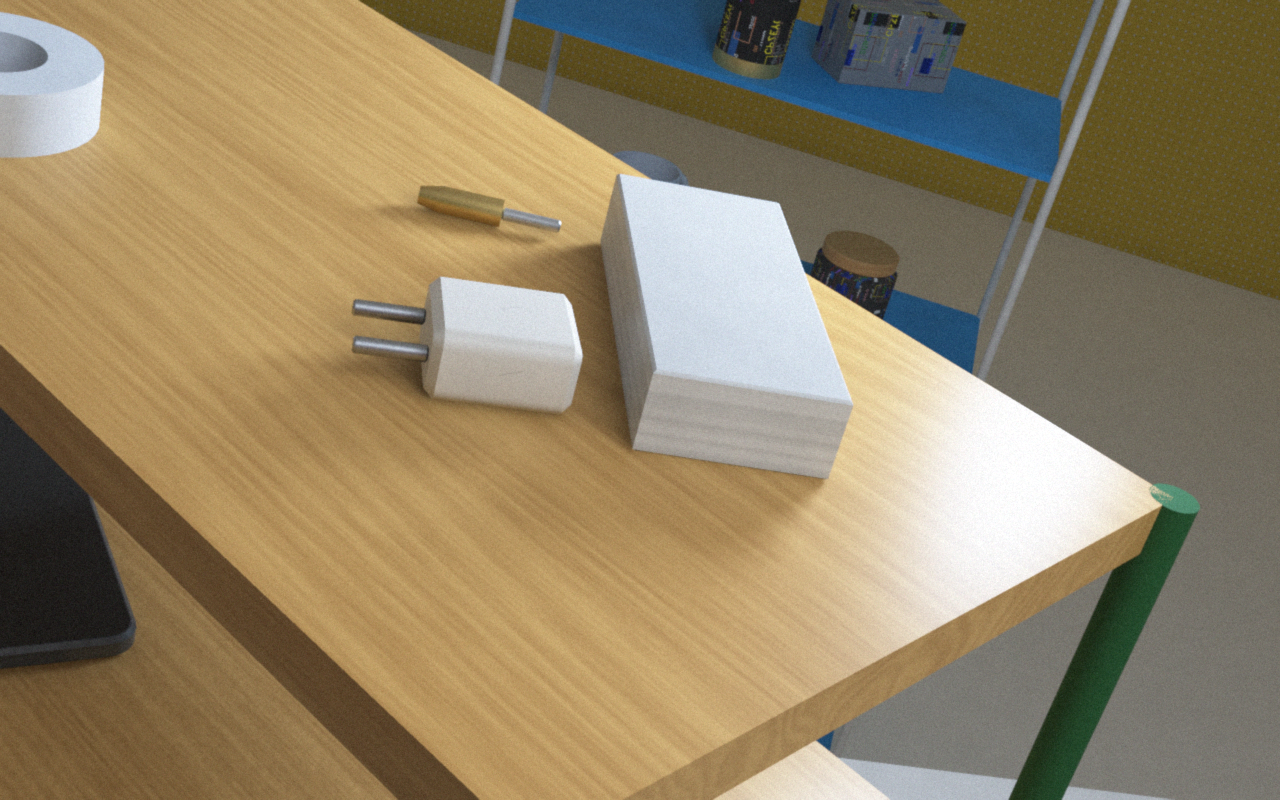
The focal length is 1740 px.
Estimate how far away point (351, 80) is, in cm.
60.2
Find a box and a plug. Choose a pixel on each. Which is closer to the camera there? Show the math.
Box: pixel (719, 331), depth ≈ 44.9 cm
Plug: pixel (479, 208), depth ≈ 52.2 cm
Depths: 44.9 < 52.2
Answer: box
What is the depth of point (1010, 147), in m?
1.694
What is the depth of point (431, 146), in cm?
56.9
